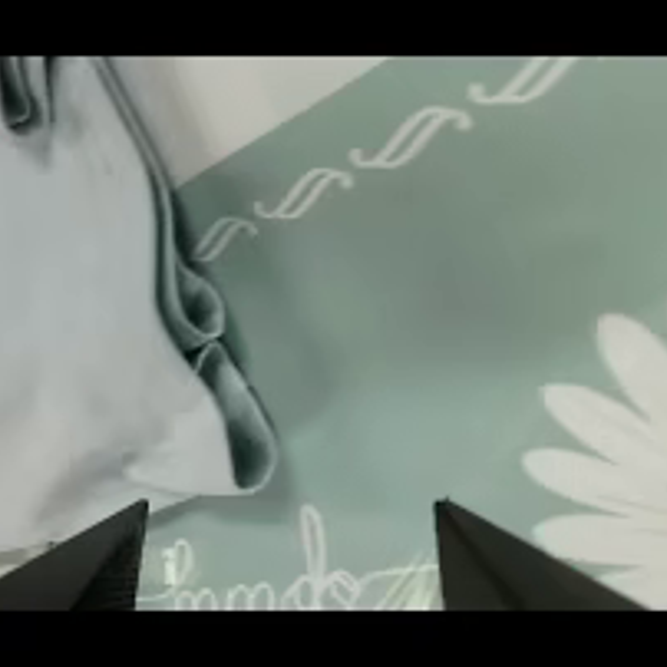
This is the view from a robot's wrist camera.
the point at <417, 262> observed depth: 223 mm.
the point at <615, 391> distance from viewpoint: 209 mm.
nearest pick (the point at <160, 199>, the point at <602, 450>): The point at <602, 450>.
